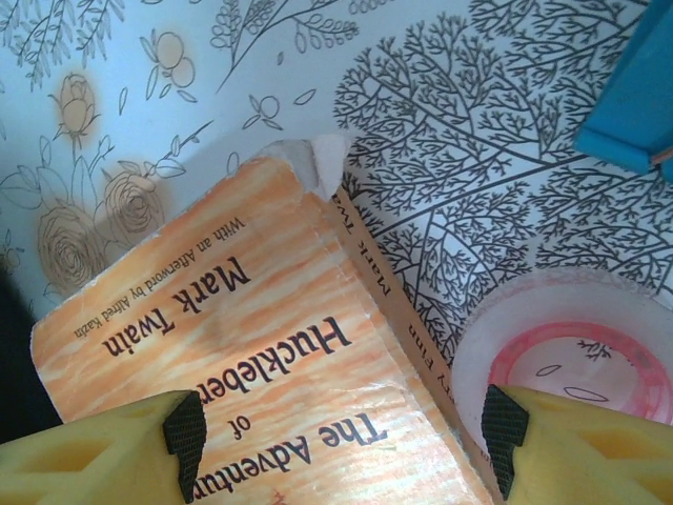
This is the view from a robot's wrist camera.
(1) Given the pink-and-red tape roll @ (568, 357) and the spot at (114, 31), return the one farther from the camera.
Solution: spot at (114, 31)
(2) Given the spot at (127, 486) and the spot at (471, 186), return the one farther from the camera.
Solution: spot at (471, 186)
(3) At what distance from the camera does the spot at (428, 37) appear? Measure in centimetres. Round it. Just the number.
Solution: 9
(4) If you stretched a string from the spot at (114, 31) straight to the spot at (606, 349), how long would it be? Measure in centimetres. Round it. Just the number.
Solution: 16
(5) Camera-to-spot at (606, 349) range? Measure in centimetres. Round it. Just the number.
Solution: 9
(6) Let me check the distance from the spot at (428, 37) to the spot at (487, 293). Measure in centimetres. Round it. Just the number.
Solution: 6
